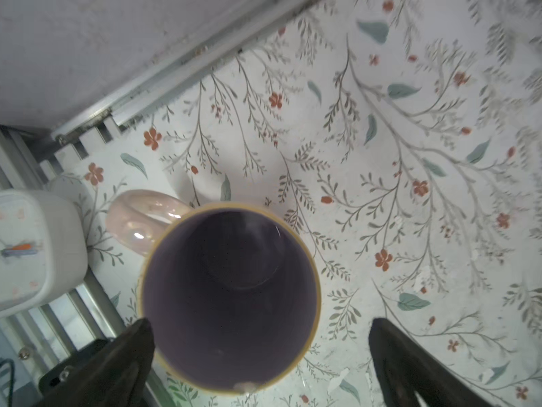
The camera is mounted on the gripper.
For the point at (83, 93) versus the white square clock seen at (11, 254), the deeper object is the point at (83, 93).
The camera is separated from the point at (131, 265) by 22 cm.
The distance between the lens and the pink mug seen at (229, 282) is 22 cm.
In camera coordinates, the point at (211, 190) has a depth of 22 cm.
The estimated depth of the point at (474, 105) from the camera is 22 cm.
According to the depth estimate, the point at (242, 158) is 22 cm from the camera.
